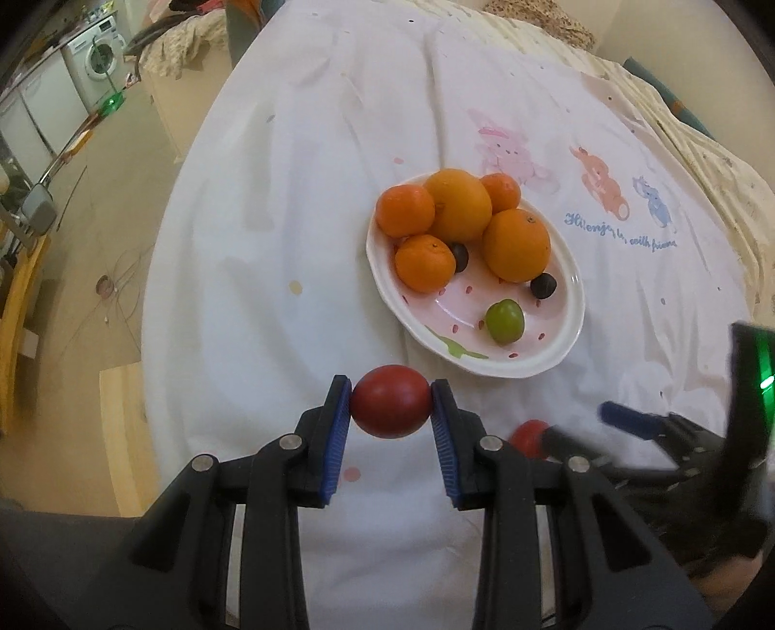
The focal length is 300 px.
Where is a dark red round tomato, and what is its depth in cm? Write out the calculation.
Location: (390, 401)
Opposite edges: (350, 401), (432, 401)
Span in pixels = 432 - 350 = 82 px
Actual span ≈ 3.0 cm
Distance = focal length × actual span / span in pixels = 300 × 3.0 / 82 = 11.0 cm
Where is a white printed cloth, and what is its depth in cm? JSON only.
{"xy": [271, 204], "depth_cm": 19.8}
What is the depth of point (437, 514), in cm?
15.8
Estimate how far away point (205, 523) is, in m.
0.045
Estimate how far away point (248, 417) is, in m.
0.156
